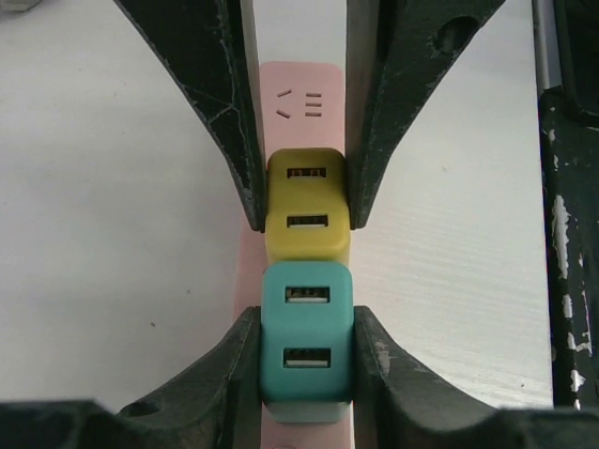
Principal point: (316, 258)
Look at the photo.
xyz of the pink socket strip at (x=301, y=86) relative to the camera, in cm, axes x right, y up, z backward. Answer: (-0.8, 8.4, -22.6)
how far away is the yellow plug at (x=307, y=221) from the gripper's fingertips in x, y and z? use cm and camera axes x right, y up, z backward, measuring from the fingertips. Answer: (-0.1, 3.0, 0.8)
